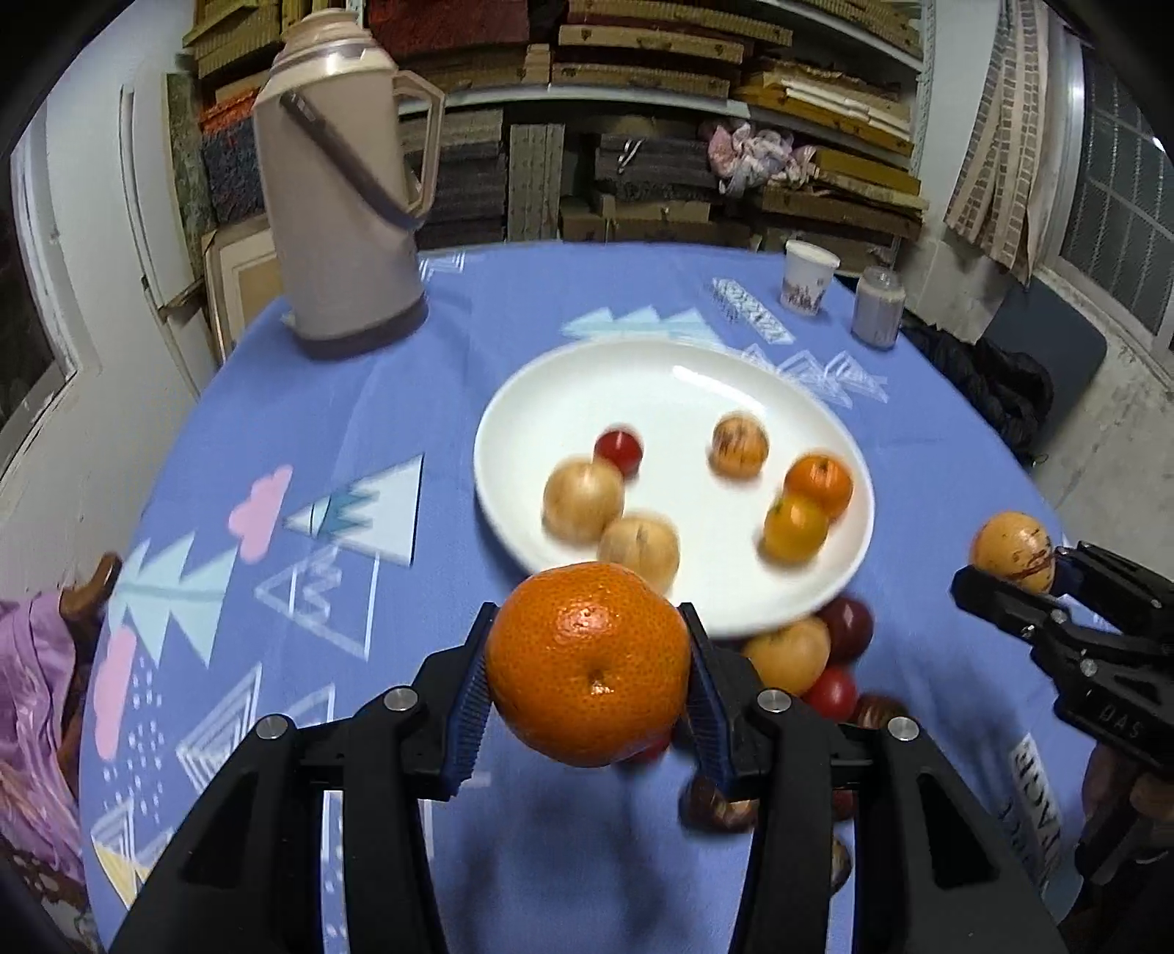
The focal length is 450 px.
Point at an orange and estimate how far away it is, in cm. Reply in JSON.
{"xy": [585, 650], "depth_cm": 8.3}
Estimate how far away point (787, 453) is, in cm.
31.3
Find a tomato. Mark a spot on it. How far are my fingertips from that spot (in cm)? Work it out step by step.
Where the fingertips would meet: at (588, 616), depth ≈ 13.1 cm
Tomato: at (617, 445), depth ≈ 27.3 cm
Forward = object depth - fingertip depth = 27.3 - 13.1 = 14.2 cm
Right of the fingertips ≈ 1.7 cm
Down from the fingertips ≈ -6.7 cm
Distance = √(forward² + right² + down²) = √(14.2² + 1.7² + (-6.7)²) = 15.8 cm
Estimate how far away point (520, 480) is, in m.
0.277
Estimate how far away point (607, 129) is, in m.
1.026
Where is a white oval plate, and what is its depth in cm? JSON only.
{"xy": [666, 389], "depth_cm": 35.2}
